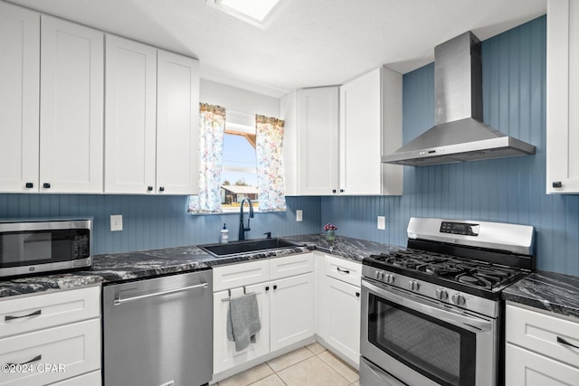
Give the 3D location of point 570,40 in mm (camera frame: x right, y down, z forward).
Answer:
(1431, -779, 1337)

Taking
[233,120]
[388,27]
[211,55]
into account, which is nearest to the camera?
[388,27]

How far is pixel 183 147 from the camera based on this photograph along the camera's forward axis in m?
2.09

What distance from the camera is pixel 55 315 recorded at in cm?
138

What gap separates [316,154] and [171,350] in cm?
205

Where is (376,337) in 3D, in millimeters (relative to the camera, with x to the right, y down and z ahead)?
(606, 1005, 1823)

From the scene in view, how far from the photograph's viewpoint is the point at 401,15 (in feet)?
5.35

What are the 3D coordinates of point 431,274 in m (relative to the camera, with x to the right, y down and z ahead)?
(0.83, 0.47, 1.52)

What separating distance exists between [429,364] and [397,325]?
25 cm

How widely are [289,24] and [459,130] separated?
1.33m

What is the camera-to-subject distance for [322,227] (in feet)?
10.7

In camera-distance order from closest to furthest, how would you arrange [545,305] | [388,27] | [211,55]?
[545,305] < [388,27] < [211,55]

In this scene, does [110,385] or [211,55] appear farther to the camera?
[211,55]

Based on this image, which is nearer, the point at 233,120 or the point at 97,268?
the point at 97,268

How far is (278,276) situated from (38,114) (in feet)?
6.34

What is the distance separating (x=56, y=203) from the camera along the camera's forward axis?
6.07 ft

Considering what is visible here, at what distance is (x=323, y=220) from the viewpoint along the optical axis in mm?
3244

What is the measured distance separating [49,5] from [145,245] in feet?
5.48

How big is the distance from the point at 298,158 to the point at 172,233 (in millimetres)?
1387

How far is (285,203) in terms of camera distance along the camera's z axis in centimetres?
294

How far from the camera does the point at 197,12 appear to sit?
62.5 inches

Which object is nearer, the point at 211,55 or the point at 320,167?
the point at 211,55

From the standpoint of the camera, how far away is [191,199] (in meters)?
2.38
